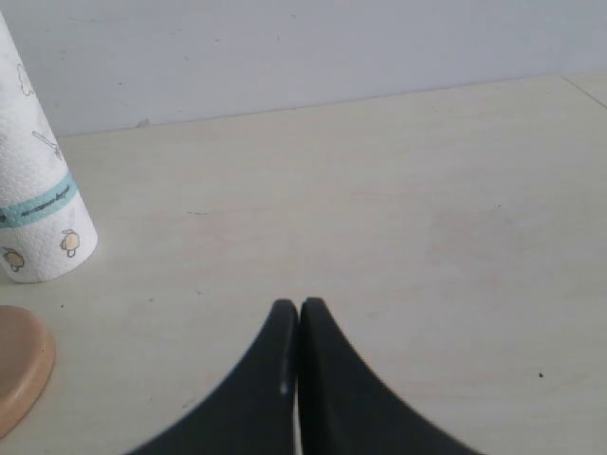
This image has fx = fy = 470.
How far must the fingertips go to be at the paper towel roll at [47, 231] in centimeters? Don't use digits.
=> Thirty-five centimetres.
